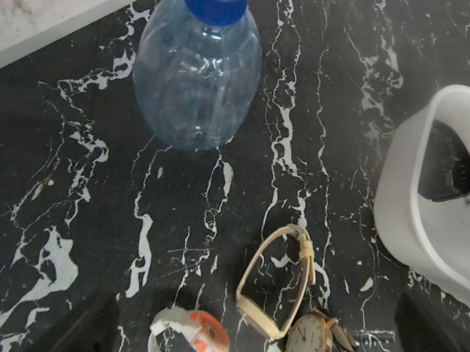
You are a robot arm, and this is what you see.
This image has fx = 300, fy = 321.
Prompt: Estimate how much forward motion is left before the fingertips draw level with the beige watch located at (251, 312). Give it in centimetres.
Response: Approx. 6.1 centimetres.

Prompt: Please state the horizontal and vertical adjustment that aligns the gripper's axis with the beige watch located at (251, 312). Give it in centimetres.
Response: Left 0.5 centimetres / down 9.3 centimetres.

